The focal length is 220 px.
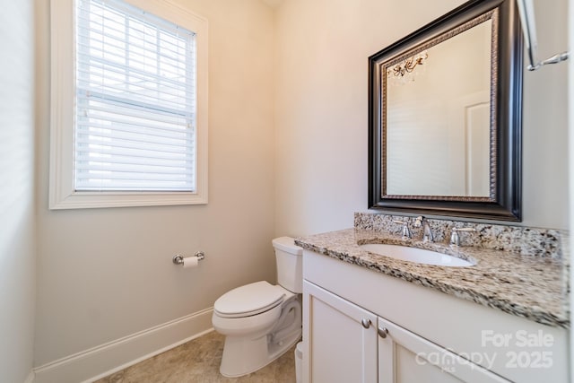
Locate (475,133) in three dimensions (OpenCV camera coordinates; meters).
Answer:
(0.80, -0.25, 0.93)

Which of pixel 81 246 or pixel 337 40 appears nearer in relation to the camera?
pixel 81 246

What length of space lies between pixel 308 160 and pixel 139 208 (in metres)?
1.24

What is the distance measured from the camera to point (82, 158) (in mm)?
1282

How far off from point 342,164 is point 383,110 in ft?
1.34

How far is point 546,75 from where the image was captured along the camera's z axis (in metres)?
0.77

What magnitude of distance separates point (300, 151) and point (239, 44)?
1061mm

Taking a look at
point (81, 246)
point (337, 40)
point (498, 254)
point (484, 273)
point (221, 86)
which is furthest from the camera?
point (221, 86)

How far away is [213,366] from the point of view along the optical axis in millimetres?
1376

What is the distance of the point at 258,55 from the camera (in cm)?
201

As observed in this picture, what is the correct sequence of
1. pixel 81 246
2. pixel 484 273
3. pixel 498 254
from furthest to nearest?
pixel 81 246 → pixel 498 254 → pixel 484 273

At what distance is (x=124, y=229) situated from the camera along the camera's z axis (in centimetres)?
141

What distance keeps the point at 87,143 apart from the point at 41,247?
604 millimetres

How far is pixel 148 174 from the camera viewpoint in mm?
1501

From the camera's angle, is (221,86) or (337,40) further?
(221,86)

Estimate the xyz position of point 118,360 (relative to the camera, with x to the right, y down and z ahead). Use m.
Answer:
(-1.04, 1.04, 1.37)

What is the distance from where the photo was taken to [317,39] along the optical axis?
166cm

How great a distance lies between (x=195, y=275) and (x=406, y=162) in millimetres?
1626

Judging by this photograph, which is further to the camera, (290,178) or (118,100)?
(290,178)

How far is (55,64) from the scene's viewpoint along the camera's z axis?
1187 millimetres

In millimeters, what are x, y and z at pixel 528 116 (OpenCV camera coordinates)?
(880, -274, 804)

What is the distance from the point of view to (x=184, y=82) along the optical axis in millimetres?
1636

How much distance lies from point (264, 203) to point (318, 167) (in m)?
0.66
